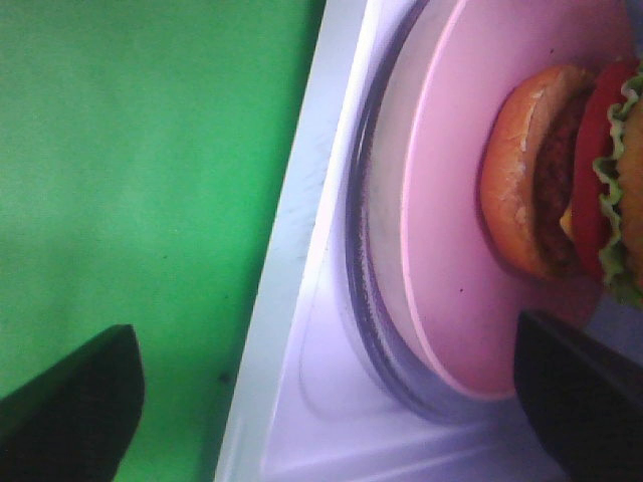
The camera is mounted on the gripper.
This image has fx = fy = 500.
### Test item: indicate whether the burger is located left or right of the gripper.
right

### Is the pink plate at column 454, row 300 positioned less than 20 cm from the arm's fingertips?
yep

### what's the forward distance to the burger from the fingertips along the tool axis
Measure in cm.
around 9.2 cm

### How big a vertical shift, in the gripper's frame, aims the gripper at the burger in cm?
up 1.6 cm

